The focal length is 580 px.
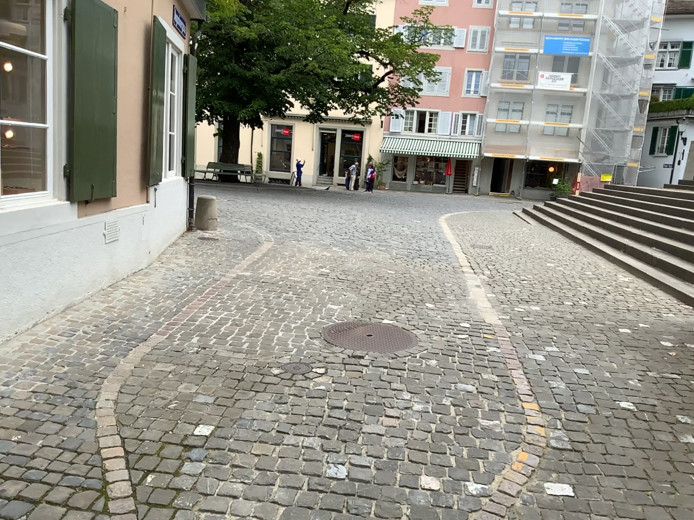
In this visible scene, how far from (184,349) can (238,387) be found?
0.67 m

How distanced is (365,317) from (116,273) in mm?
2121

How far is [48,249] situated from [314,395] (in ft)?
6.85

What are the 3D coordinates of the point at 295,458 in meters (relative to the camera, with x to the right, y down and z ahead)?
(-0.20, 0.88, 2.57)

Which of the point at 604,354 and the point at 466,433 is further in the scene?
the point at 604,354

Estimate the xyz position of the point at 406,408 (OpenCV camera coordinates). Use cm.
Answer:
(35, 81, 314)

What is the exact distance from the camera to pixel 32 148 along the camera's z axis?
3928 mm

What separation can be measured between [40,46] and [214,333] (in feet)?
7.43

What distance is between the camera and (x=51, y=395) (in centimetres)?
294

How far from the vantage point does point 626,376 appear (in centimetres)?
388

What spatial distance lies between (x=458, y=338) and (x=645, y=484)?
1.96 m

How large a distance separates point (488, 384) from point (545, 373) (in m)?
0.52

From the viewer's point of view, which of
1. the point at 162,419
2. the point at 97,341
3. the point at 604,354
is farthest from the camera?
the point at 604,354

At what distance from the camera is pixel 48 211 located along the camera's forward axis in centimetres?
384

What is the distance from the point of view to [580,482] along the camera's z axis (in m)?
2.55

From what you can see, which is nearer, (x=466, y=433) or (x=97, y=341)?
(x=466, y=433)

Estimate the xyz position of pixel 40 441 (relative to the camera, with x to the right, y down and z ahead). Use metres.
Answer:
(-1.31, 0.79, 2.52)

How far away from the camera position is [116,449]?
2516 millimetres

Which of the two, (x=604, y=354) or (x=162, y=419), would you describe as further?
(x=604, y=354)

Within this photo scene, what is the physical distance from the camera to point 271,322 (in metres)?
4.46

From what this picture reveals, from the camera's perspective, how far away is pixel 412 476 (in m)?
2.48

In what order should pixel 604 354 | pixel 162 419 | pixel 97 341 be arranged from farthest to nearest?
pixel 604 354
pixel 97 341
pixel 162 419

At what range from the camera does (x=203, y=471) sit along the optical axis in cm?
242
